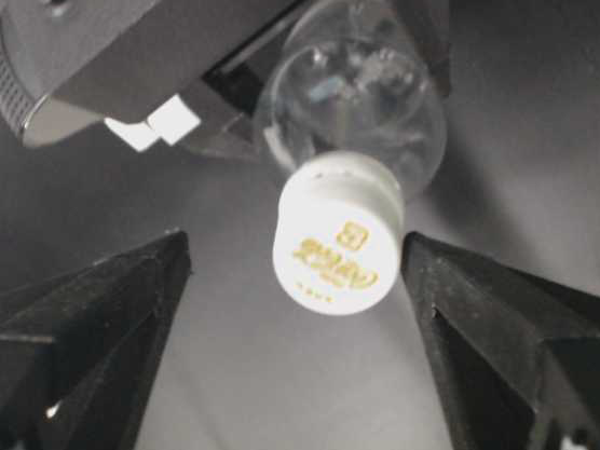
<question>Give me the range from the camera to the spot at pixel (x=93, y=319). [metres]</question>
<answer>0.11 m</answer>
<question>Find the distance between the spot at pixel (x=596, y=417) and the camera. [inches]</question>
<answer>3 in</answer>
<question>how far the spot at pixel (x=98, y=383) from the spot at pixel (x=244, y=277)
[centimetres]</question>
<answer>28 cm</answer>
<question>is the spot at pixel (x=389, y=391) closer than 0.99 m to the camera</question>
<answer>yes</answer>
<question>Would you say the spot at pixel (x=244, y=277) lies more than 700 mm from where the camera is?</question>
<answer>no</answer>
